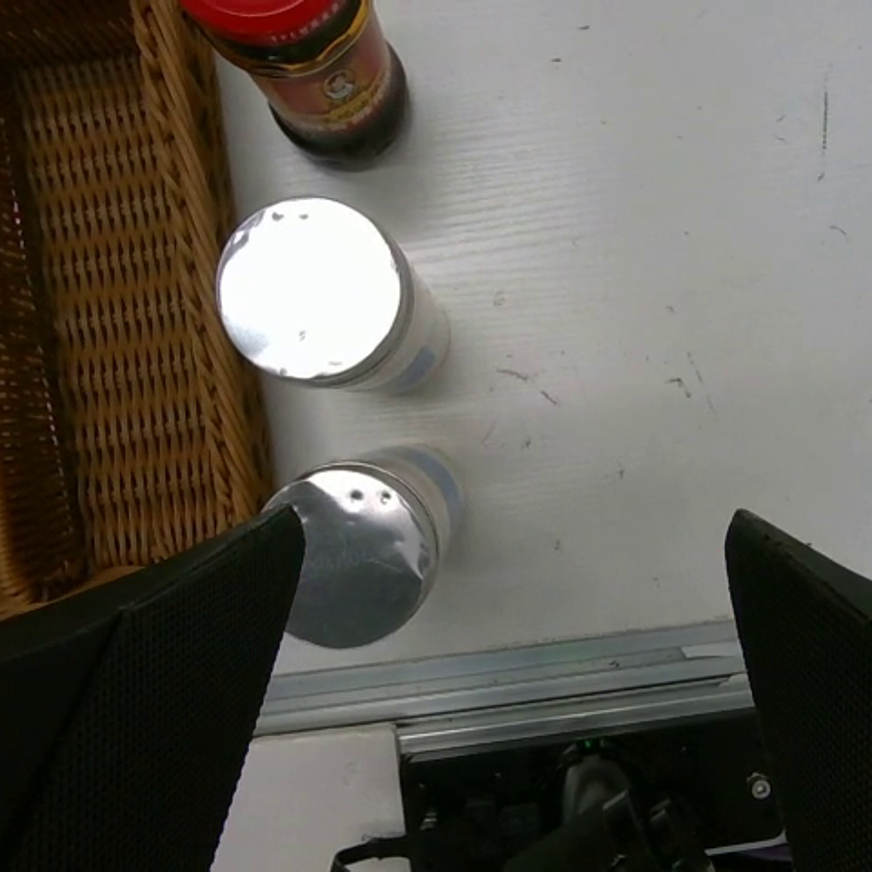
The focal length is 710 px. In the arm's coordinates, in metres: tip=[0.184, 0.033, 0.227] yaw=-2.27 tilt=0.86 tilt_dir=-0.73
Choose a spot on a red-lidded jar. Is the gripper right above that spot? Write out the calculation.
Red-lidded jar: at (320, 59)
Spot straight below the gripper: (515, 465)
Error right in the picture: about -0.071 m
Error up in the picture: about 0.152 m
Picture right, in the arm's axes = (cos(yaw), sin(yaw)) = (cos(-2.27), sin(-2.27)) = (-0.644, -0.765)
Picture up, in the arm's axes = (-sin(yaw), cos(yaw)) = (0.765, -0.644)
Move = error right * picture right + error up * picture up = -0.071 * (-0.644, -0.765) + 0.152 * (0.765, -0.644) = (0.162, -0.044) m
Goal = tip + move = (0.184, 0.033) + (0.162, -0.044) = (0.346, -0.011) m
Length of the move = sqrt(0.162^2 + (-0.044)^2) = 0.168 m
Lined up (within 0.02 m)? 0.168 >= 0.02, so no
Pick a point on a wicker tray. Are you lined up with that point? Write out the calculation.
Wicker tray: at (115, 435)
Spot straight below the gripper: (515, 465)
Error right in the picture: about -0.199 m
Error up in the picture: about 0.014 m
Picture right, in the arm's axes = (cos(yaw), sin(yaw)) = (cos(-2.27), sin(-2.27)) = (-0.644, -0.765)
Picture up, in the arm's axes = (-sin(yaw), cos(yaw)) = (0.765, -0.644)
Move = error right * picture right + error up * picture up = -0.199 * (-0.644, -0.765) + 0.014 * (0.765, -0.644) = (0.139, 0.143) m
Goal = tip + move = (0.184, 0.033) + (0.139, 0.143) = (0.323, 0.176) m
Length of the move = sqrt(0.139^2 + 0.143^2) = 0.199 m
Lined up (within 0.02 m)? 0.199 >= 0.02, so no
